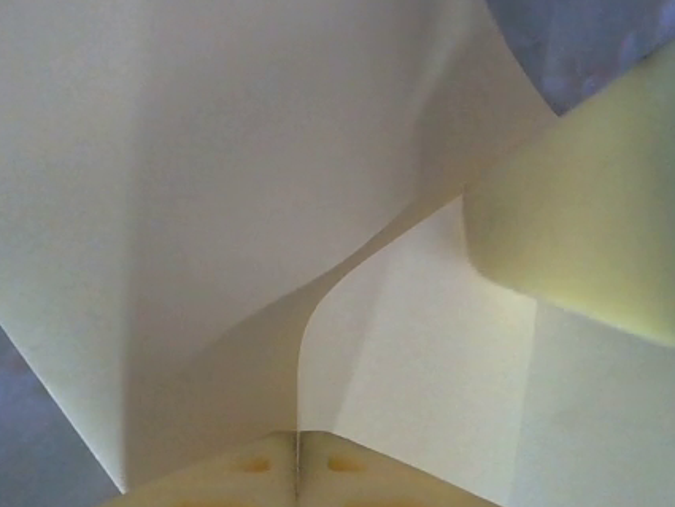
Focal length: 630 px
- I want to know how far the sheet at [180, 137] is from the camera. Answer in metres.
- 0.091m.
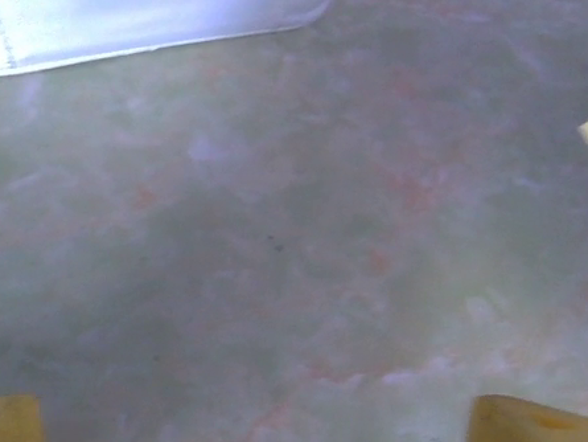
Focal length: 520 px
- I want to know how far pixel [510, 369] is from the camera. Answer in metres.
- 0.258m.
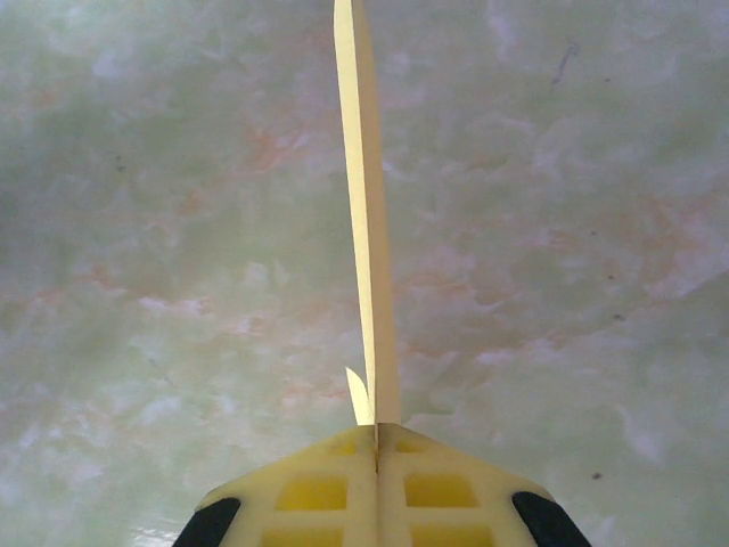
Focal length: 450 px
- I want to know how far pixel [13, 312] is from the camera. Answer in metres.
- 0.243m.
